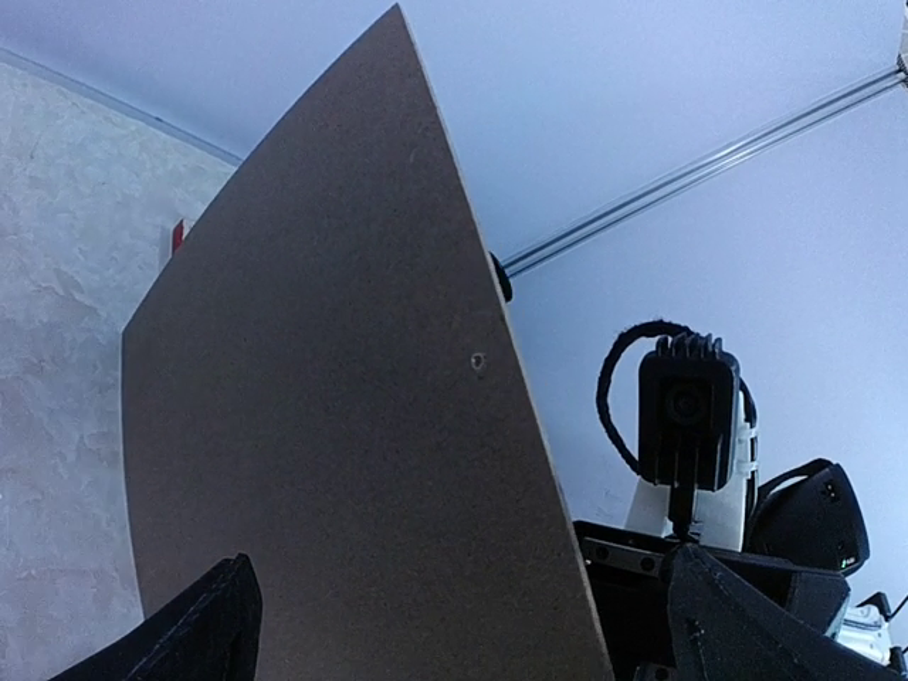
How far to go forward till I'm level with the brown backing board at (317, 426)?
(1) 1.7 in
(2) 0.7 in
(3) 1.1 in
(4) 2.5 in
(4)
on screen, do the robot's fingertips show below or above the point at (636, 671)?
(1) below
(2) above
(2)
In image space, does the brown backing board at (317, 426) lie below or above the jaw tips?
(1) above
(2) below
(1)
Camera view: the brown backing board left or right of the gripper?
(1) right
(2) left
(2)
